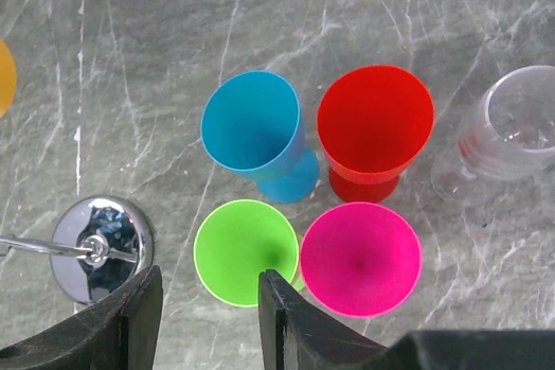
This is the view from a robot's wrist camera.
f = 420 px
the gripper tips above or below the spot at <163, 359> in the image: Above.
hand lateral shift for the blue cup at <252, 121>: Right 2.7 cm.
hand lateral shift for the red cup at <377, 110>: Right 13.1 cm.
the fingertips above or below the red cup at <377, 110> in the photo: Below.
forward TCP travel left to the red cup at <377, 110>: 21.6 cm.
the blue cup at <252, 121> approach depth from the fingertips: 24.5 cm.
